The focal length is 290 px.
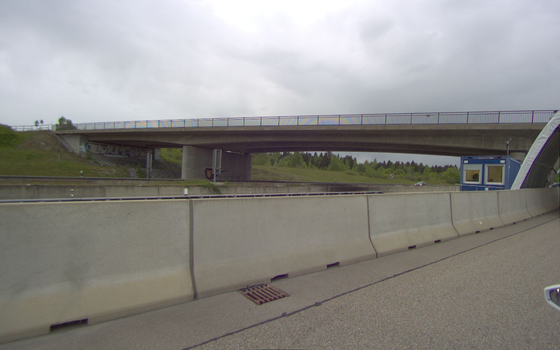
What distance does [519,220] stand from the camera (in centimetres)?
1082

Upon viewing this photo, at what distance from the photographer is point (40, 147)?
159 ft

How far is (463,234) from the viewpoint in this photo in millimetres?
7678

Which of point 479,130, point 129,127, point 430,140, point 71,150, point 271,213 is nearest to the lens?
point 271,213

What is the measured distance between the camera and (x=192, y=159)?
1714 inches

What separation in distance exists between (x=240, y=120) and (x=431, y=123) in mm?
22451

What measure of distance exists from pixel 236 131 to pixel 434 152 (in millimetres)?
27399

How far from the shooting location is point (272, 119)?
118 ft

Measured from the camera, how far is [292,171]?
7780 centimetres

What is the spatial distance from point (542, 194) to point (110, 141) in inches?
2460

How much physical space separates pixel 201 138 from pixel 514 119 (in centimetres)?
3707

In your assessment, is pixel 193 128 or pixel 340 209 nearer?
pixel 340 209

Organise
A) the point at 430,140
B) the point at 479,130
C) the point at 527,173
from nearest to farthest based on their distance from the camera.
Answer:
the point at 527,173 < the point at 479,130 < the point at 430,140

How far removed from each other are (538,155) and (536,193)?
323 cm

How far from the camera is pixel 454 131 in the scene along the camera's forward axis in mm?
29192

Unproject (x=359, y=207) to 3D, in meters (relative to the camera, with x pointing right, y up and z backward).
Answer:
(1.47, -0.56, -5.48)

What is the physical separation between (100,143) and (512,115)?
62.5 metres

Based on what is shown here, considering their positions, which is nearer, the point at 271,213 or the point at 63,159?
the point at 271,213

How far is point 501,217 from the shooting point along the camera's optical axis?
32.4 feet

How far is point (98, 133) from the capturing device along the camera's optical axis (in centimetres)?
5055

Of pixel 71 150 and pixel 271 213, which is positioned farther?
pixel 71 150

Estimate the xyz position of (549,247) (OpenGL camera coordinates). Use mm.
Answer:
(6008, -1525, -6458)

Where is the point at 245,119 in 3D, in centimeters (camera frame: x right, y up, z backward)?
(-476, 720, -3748)
